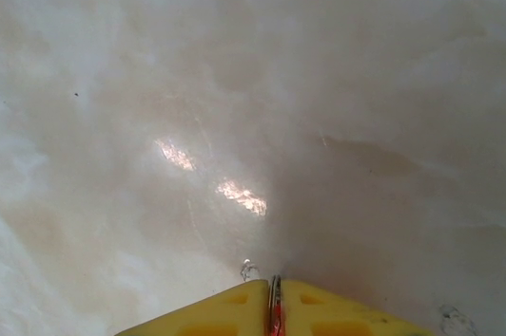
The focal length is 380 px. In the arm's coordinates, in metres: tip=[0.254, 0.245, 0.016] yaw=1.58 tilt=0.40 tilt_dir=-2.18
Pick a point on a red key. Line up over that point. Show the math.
Red key: at (276, 335)
Spot straight below the gripper: (285, 281)
Gap right in the image ≈ -0.001 m
Gap up in the image ≈ -0.015 m
Image right, in the arm's axes = (cos(yaw), sin(yaw)) = (cos(1.58), sin(1.58)) = (-0.009, 1.000)
Image up, in the arm's axes = (-sin(yaw), cos(yaw)) = (-1.000, -0.009)
Move = gap right × image right + gap up × image up = -0.001 × (-0.009, 1.000) + (-0.015) × (-1.000, -0.009) = (0.015, -0.001) m
New position = tip + move = (0.254, 0.245) + (0.015, -0.001) = (0.269, 0.244) m
Length of the move = √(0.015² + (-0.001)²) = 0.015 m
Already lined up (within 0.02 m)? 0.015 < 0.02, so yes
